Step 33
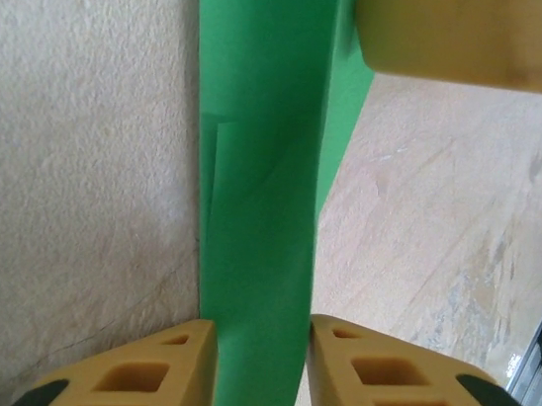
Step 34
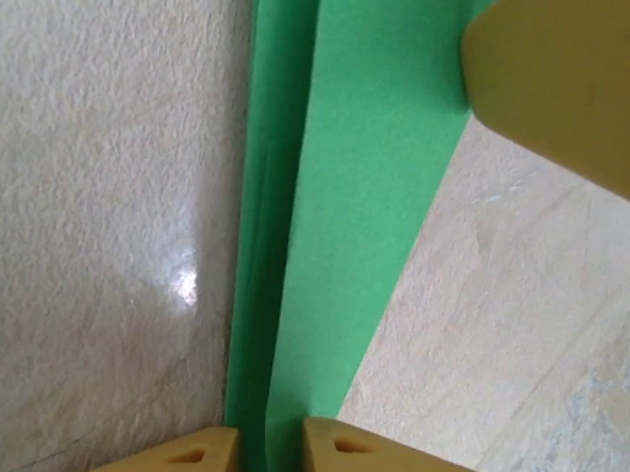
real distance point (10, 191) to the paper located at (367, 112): 53 millimeters
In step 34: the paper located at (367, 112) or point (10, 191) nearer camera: point (10, 191)
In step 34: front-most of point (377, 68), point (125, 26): point (125, 26)
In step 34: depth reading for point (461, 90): 102 millimeters
